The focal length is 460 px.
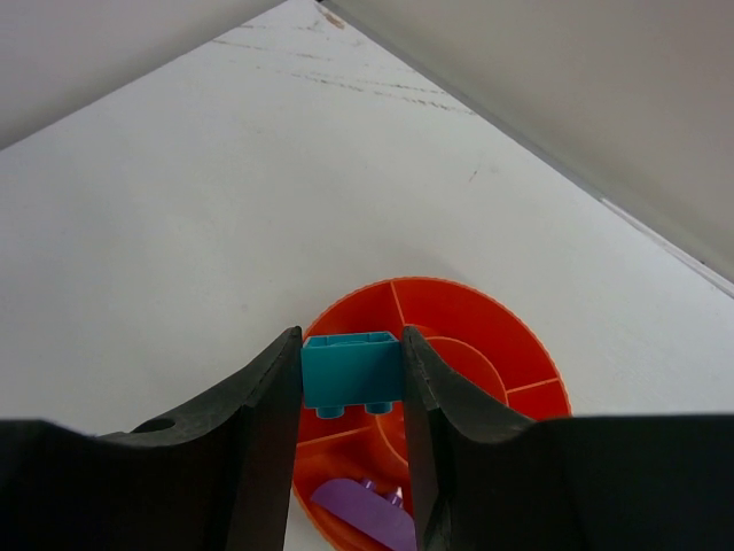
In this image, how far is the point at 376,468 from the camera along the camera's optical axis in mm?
243

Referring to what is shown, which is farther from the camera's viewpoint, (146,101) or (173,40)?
(173,40)

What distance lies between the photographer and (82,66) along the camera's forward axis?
0.392 m

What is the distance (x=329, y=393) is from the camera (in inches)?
5.60

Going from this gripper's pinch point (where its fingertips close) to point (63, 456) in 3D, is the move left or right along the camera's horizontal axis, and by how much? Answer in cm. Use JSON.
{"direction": "left", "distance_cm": 2.0}

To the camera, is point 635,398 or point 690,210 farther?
point 690,210

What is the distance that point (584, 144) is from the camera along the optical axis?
425mm

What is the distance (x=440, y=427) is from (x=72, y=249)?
1.183ft

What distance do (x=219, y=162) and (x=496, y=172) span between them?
0.249 metres

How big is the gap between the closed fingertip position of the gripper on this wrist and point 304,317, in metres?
0.194

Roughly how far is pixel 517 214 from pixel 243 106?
27.1 cm

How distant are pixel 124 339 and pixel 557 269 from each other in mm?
341

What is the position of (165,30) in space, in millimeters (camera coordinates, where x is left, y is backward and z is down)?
(194, -428, -237)

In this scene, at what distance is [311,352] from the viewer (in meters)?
0.140

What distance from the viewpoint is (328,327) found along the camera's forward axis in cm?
24.5

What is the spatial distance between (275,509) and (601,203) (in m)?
0.417

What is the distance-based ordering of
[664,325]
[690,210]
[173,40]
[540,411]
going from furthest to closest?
[173,40]
[690,210]
[664,325]
[540,411]

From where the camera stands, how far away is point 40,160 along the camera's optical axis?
37.2 centimetres

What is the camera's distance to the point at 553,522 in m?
0.033

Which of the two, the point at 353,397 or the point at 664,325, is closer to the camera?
the point at 353,397

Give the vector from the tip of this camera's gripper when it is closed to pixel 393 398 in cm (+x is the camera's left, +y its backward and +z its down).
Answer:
(-1.3, 0.4, 1.9)

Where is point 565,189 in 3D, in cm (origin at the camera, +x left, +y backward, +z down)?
(-18.3, -42.0, -8.3)

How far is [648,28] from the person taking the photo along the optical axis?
32.6 cm

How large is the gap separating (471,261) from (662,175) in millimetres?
187

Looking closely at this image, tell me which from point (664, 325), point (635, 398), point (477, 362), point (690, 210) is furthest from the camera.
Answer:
point (690, 210)

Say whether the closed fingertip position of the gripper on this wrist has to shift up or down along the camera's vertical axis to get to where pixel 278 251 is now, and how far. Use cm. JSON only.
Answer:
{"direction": "up", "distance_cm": 4.0}

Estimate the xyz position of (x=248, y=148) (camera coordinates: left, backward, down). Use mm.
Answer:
(107, -400, -115)
